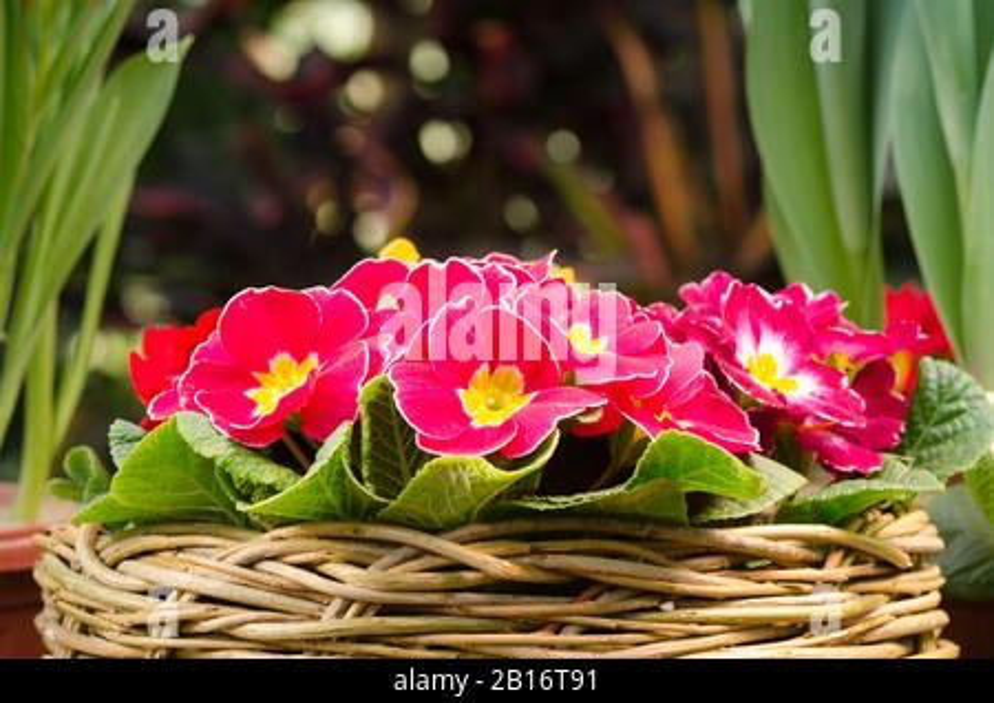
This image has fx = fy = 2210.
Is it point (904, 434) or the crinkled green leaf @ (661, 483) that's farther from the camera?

point (904, 434)

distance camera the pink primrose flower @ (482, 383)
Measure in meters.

0.548 m

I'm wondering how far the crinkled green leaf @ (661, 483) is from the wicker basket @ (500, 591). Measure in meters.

0.048 m

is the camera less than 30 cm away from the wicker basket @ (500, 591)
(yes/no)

no

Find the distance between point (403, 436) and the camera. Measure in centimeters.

54.6 cm

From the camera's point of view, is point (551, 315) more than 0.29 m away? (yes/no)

yes

